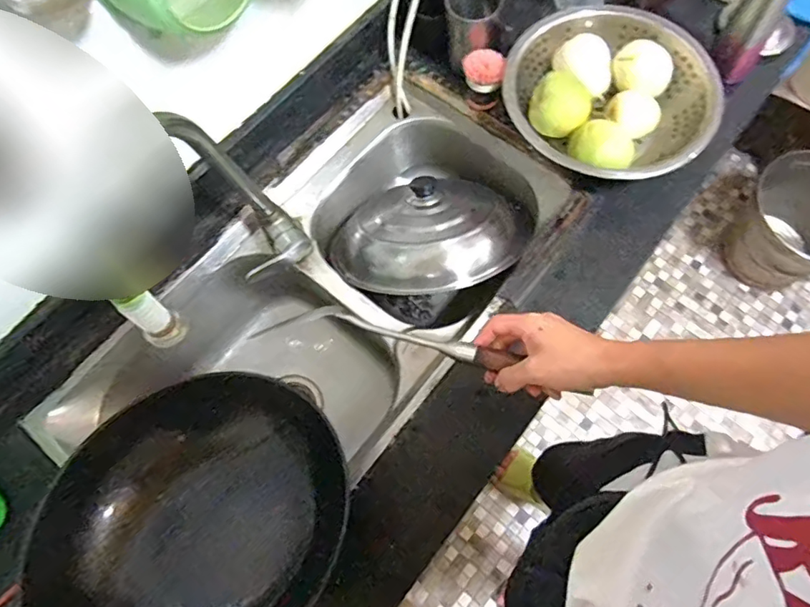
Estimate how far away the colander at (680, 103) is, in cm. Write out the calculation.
Opposite edges: (501, 92), (724, 92)
Real size ≈ 32.8 cm
Size in the image = 724 - 501 = 223 px
Focal length ≈ 520 px
Distance from the camera = focal length * real size / size in the image = 520 * 32.8 / 223 = 76.5 cm
